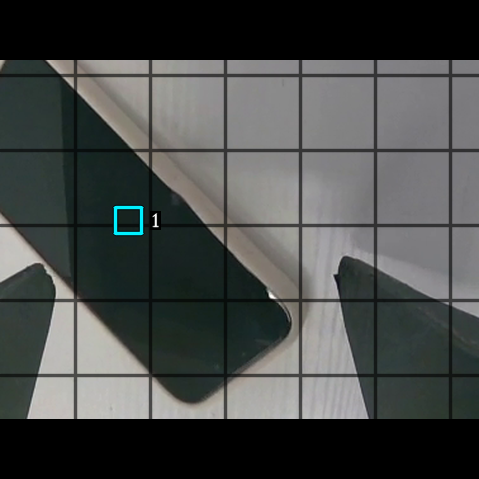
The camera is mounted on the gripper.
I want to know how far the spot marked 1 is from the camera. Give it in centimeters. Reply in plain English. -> That's 18.8 centimeters.
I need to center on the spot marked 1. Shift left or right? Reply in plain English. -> That's left.
